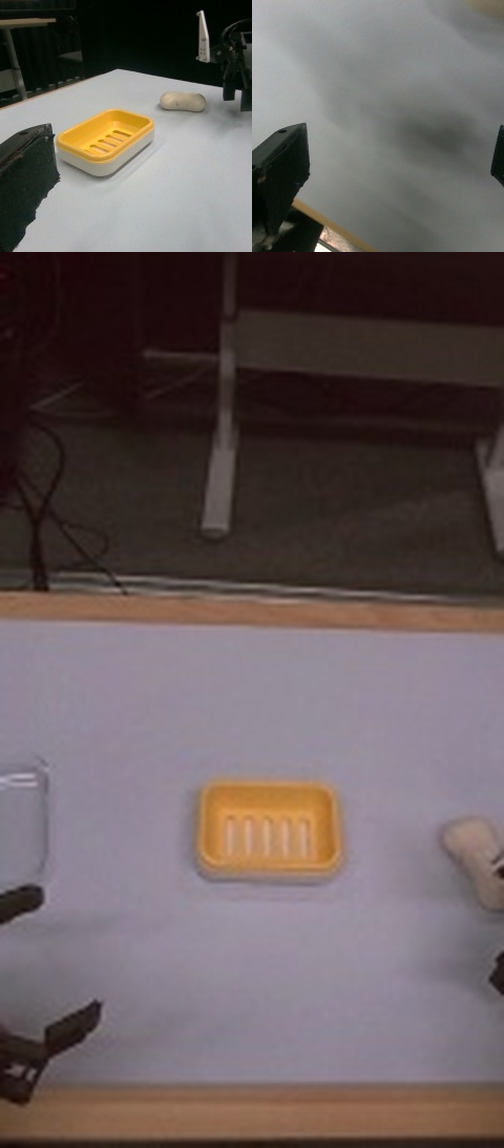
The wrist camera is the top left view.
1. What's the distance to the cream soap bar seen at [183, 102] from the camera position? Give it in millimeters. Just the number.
459
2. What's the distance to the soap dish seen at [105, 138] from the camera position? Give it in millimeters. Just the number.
355
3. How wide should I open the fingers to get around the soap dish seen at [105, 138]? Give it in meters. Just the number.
0.135
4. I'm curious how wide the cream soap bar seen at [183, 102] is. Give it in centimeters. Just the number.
3.6
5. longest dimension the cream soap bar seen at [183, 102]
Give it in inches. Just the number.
3.6
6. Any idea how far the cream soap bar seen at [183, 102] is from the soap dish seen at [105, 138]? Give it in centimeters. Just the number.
18.6
